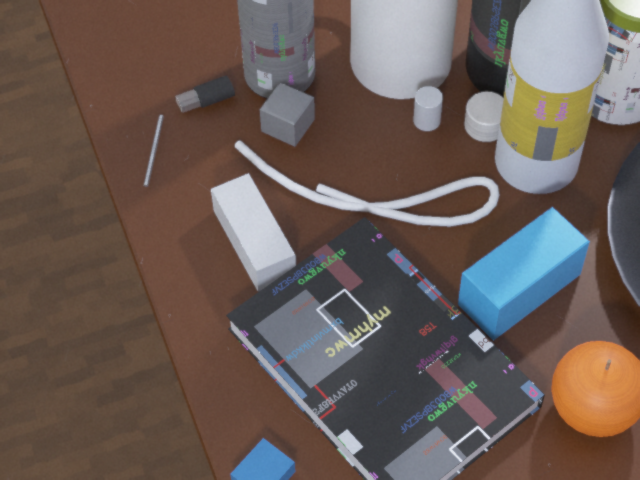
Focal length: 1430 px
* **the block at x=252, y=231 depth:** 96.2 cm
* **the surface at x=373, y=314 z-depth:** 93.7 cm
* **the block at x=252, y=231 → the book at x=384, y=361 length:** 12.9 cm
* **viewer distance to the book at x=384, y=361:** 91.8 cm
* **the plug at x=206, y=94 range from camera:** 104.6 cm
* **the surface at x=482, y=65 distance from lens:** 103.4 cm
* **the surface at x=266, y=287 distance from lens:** 94.9 cm
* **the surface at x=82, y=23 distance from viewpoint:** 109.9 cm
